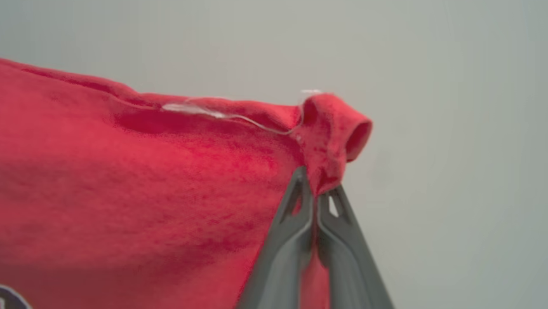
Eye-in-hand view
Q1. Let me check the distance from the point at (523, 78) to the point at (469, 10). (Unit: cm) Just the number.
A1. 8.8

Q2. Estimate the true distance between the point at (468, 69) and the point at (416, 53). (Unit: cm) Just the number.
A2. 5.5

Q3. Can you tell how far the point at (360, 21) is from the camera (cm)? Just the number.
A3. 32.5

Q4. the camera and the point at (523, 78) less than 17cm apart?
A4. No

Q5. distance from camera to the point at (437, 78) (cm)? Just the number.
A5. 31.3

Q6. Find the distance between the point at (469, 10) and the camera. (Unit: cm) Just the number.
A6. 29.6

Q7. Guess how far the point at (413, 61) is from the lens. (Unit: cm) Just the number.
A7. 31.8

